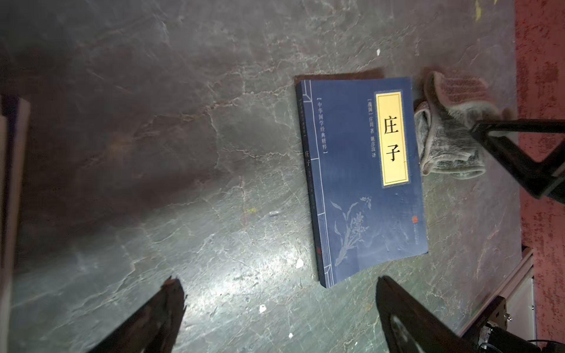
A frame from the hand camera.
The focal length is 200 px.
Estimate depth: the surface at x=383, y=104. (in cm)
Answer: 21.9 cm
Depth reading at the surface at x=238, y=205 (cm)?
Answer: 16.4 cm
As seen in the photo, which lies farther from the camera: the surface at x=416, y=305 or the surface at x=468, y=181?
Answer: the surface at x=468, y=181
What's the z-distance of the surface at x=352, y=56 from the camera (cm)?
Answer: 21.8 cm
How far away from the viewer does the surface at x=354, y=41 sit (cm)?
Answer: 21.9 cm
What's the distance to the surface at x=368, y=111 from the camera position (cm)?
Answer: 21.3 cm
